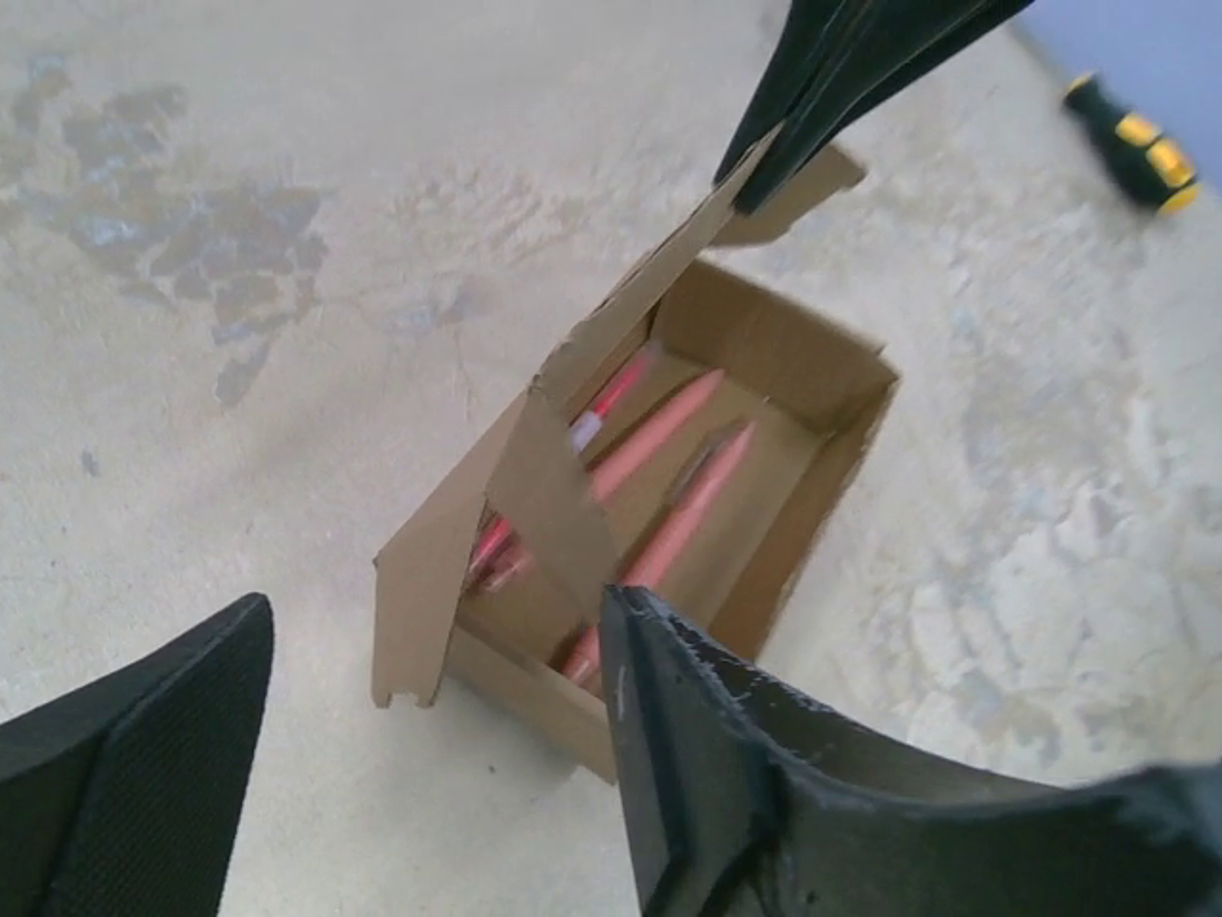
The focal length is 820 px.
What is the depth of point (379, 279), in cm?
36.1
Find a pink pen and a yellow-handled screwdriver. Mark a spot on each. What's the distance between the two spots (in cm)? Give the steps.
Pink pen: pixel (684, 516), depth ≈ 33.4 cm
Yellow-handled screwdriver: pixel (1144, 161), depth ≈ 47.5 cm
Difference in the image plane ≈ 36.3 cm
Depth difference = 47.5 - 33.4 = 14.1 cm
Total distance = sqrt(difference in the image plane^2 + depth difference^2) = sqrt(36.3^2 + 14.1^2) = 38.9 cm
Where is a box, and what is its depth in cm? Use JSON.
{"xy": [808, 383], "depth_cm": 35.0}
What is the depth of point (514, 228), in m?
0.39
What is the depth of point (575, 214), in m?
0.40
